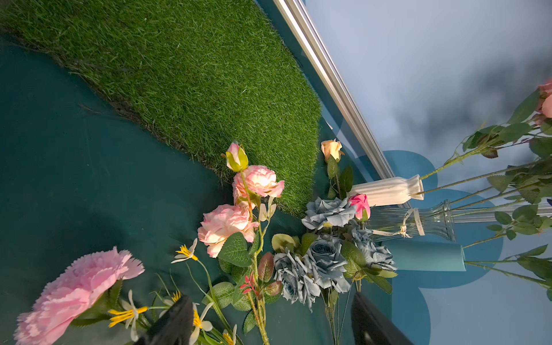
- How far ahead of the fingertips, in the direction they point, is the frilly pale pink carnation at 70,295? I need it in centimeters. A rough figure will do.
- 2 centimeters
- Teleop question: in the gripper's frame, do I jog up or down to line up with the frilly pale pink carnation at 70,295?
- down
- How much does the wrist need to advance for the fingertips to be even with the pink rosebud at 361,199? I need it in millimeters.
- 287 millimeters
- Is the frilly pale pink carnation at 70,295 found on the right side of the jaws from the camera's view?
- no
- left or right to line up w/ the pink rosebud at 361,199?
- right
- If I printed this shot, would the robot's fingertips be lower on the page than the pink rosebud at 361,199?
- yes
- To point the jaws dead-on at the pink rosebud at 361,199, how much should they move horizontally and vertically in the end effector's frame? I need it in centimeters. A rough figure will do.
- right by 19 centimeters, down by 12 centimeters
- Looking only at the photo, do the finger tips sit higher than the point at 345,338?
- yes
